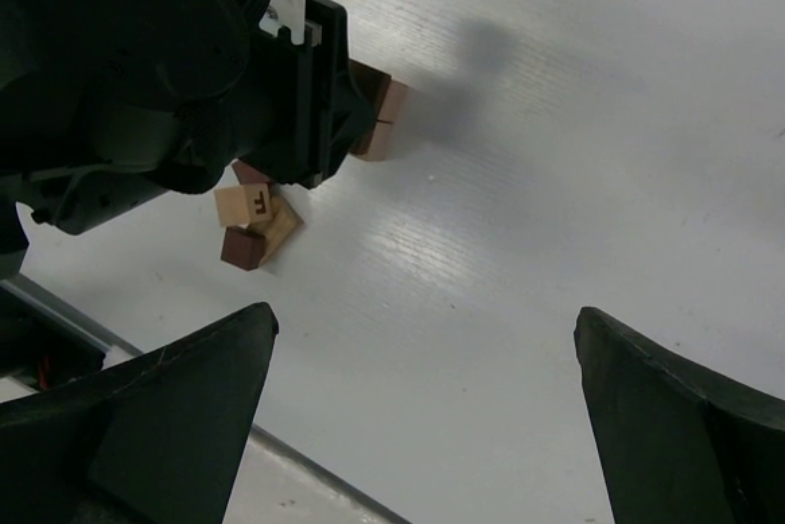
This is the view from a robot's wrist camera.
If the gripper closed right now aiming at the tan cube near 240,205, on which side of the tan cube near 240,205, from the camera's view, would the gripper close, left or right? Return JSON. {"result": "right"}
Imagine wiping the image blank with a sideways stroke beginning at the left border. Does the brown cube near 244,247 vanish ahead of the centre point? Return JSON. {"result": "yes"}
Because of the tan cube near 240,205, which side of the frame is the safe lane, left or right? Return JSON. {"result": "right"}
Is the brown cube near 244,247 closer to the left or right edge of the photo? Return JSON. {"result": "left"}
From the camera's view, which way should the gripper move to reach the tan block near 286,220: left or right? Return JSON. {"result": "left"}
